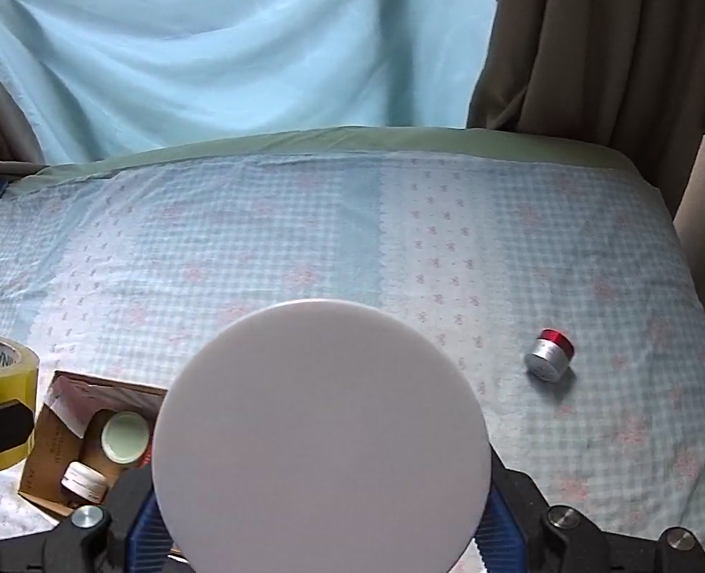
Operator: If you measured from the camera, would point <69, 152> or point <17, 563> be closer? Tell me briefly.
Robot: Of the two, point <69, 152> and point <17, 563>, the one nearest the camera is point <17, 563>.
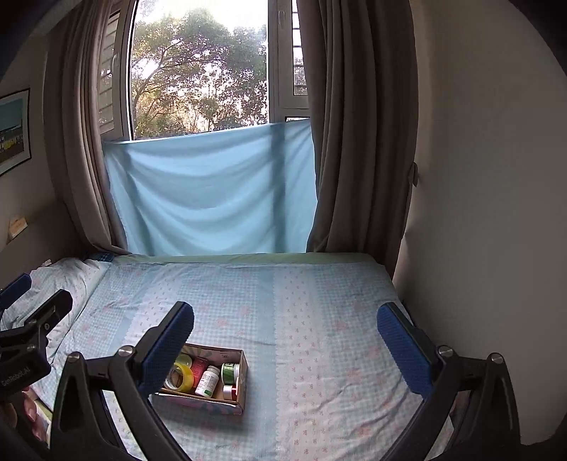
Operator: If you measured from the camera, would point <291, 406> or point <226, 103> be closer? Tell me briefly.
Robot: Of the two, point <291, 406> and point <226, 103>, the one nearest the camera is point <291, 406>.
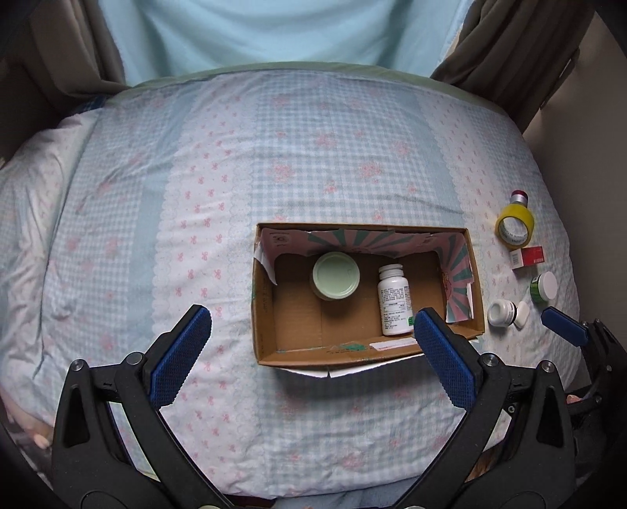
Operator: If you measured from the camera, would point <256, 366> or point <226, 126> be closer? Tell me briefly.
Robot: Of the two, point <256, 366> and point <226, 126>, the one nearest the camera is point <256, 366>.
